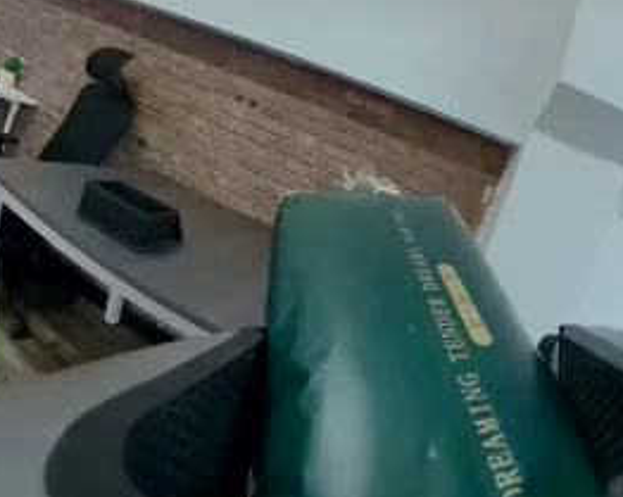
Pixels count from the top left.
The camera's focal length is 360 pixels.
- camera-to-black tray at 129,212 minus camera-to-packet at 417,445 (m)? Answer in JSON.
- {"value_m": 0.719}
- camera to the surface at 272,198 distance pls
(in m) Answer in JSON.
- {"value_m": 1.454}
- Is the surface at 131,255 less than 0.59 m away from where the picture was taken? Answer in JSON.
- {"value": false}
